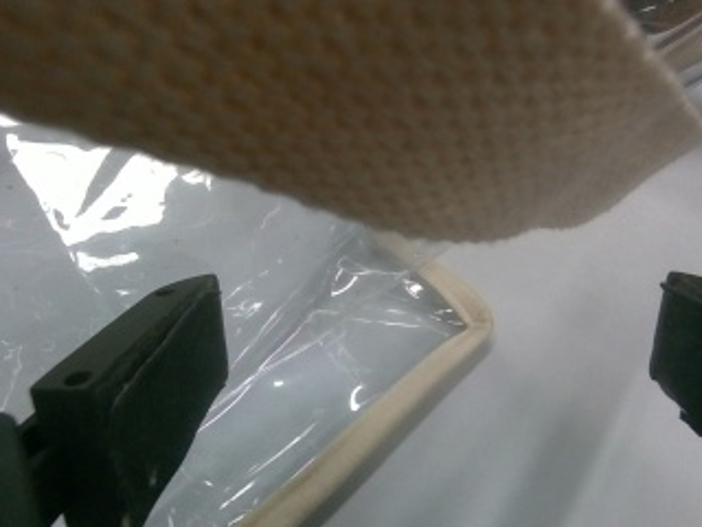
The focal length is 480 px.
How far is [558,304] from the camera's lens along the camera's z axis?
19.9cm

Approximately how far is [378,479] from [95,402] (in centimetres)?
10.2

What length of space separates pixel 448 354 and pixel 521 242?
0.290 ft

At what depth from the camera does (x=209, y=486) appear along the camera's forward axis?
133 millimetres

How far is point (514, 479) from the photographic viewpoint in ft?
0.473

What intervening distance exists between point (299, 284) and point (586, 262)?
0.137m

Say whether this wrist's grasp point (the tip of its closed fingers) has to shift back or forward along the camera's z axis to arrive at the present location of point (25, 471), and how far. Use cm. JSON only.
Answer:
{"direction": "back", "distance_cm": 6.1}

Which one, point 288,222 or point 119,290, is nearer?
point 119,290

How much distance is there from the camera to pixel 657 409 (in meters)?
0.167

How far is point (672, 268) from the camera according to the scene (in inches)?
8.81

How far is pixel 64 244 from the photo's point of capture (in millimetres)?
191

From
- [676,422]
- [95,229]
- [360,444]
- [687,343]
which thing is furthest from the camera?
[95,229]

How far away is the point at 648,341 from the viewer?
0.189m

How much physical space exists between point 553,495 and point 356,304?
91 mm

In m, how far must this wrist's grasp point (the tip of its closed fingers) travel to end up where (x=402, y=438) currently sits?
0.060

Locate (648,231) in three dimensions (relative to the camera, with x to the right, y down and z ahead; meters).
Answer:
(0.160, -0.017, 0.242)

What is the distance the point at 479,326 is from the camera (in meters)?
0.172

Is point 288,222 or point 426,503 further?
point 288,222

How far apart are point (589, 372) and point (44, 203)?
8.98 inches

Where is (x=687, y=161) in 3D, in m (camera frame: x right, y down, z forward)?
(0.228, -0.069, 0.303)

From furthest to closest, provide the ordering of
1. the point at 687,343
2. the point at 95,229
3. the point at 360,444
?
1. the point at 95,229
2. the point at 360,444
3. the point at 687,343

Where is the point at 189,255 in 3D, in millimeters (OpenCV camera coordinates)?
(-63, -3, 194)

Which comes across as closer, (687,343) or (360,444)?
(687,343)

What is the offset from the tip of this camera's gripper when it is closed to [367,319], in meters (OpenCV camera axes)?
(-0.012, 0.013, 0.065)

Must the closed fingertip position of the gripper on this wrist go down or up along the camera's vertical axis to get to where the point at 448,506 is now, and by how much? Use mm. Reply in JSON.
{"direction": "down", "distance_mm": 63}

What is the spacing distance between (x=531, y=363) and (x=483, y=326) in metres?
0.025

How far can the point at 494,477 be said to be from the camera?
0.144 meters
